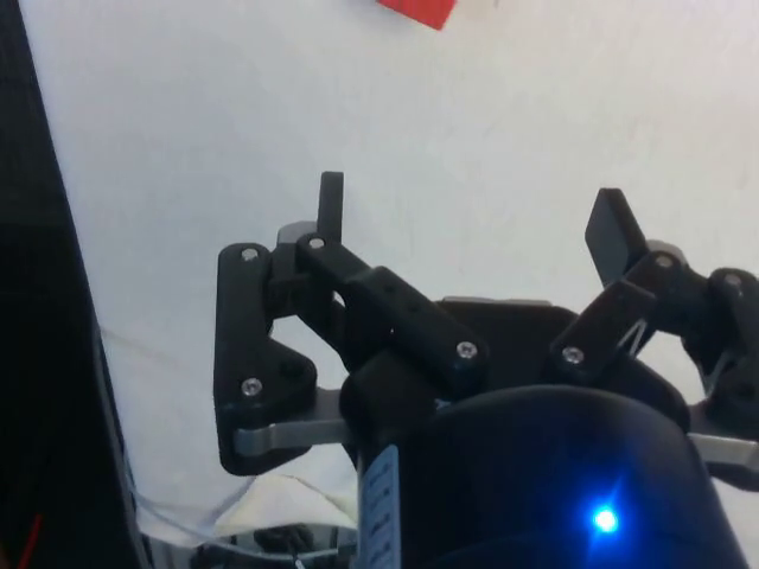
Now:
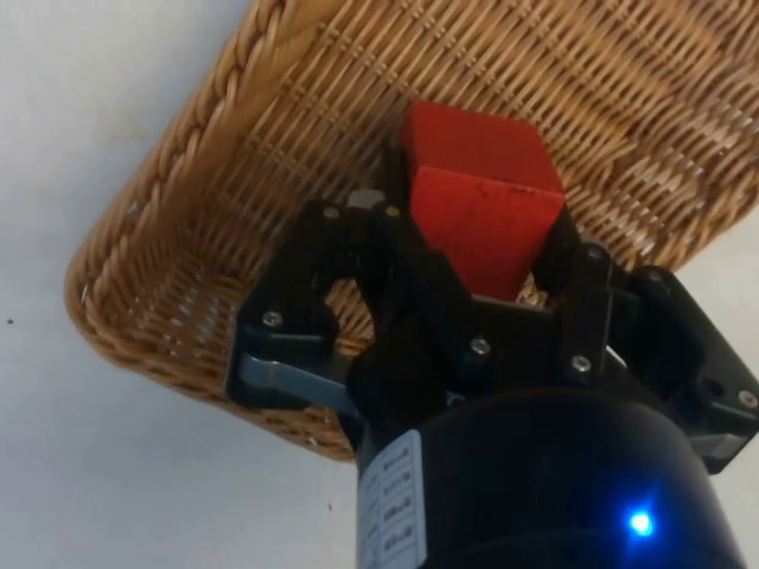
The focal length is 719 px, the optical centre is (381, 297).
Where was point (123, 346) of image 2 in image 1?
out of view
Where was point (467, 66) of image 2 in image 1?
out of view
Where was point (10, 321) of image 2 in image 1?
out of view
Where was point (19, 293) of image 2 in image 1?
out of view
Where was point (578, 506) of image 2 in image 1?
on the gripper
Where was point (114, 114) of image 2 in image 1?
out of view
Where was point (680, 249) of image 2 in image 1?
out of view
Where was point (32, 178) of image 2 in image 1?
out of view
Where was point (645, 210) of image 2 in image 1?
out of view
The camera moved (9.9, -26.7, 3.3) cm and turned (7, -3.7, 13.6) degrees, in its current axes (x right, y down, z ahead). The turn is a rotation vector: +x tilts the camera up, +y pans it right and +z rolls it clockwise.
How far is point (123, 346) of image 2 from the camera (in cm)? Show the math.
Same point in image 1: out of view, so can't triangulate
Estimated depth ≈ 27.4 cm
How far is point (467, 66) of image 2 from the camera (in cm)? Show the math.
Same point in image 1: out of view, so can't triangulate
Estimated depth ≈ 28.6 cm
